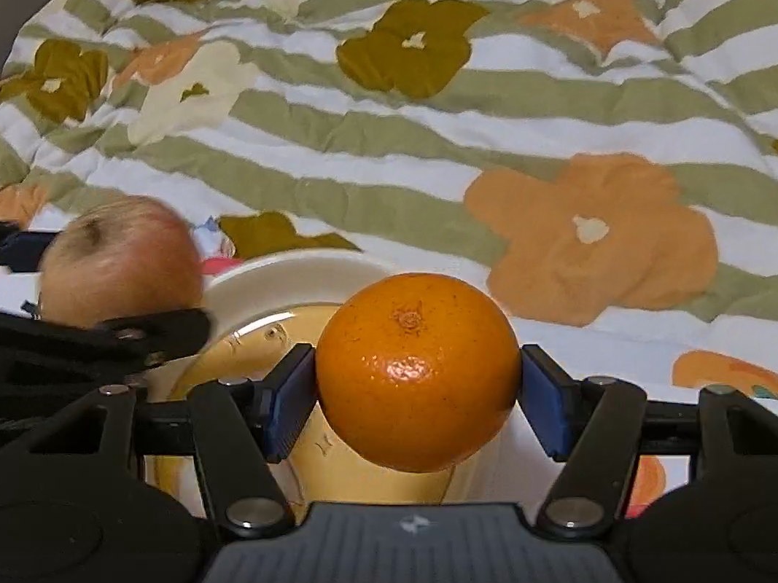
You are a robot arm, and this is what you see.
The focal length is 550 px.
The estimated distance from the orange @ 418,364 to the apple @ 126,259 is 0.12 m.
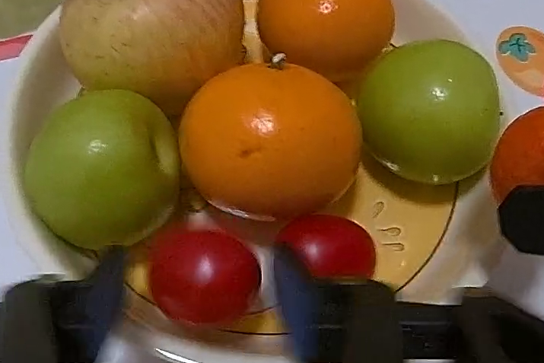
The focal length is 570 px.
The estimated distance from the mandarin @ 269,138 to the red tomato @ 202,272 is 0.05 m.
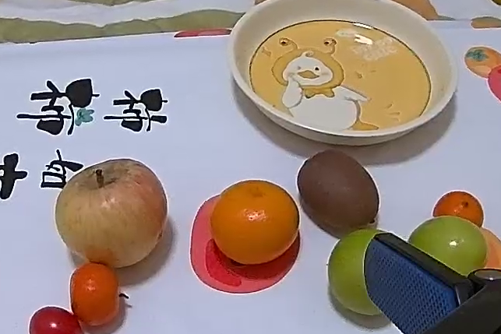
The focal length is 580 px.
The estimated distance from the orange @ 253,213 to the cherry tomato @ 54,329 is 0.14 m.
